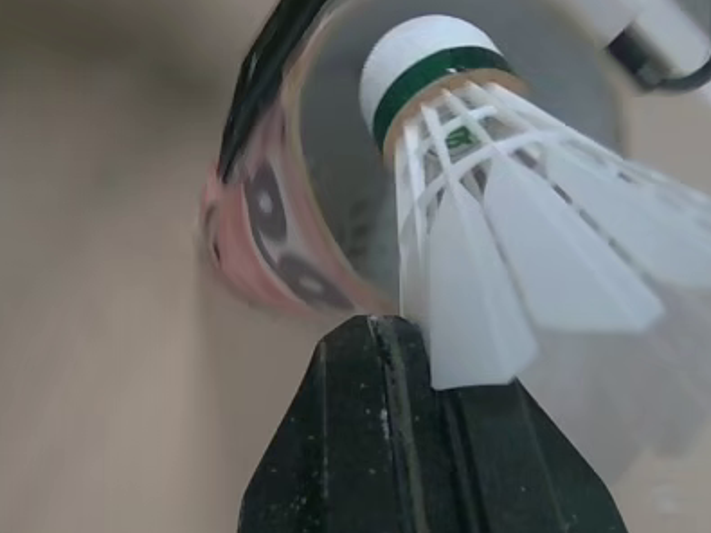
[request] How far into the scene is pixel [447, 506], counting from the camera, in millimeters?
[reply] 60 mm.
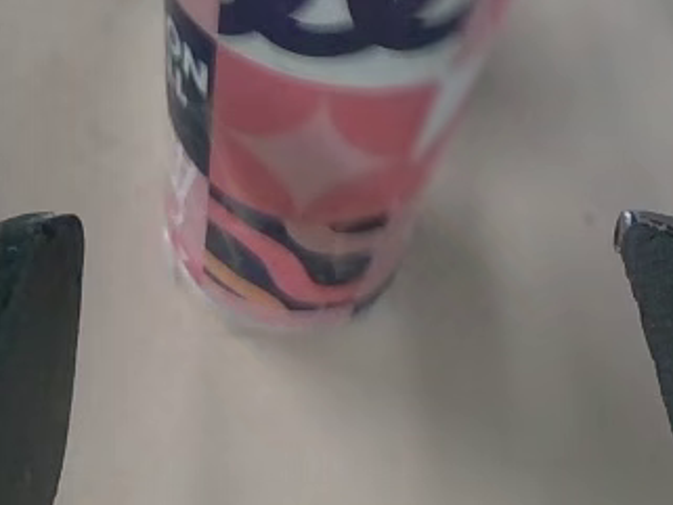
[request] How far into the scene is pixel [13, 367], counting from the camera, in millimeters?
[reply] 71 mm.
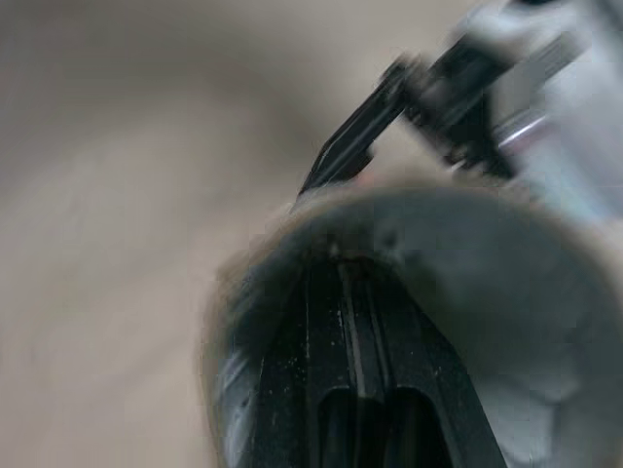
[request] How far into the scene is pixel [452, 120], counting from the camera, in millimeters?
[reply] 127 mm.
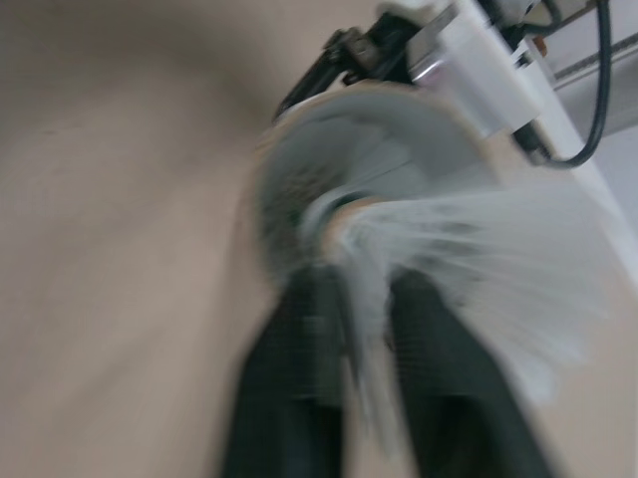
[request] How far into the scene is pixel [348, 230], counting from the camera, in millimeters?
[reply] 102 mm.
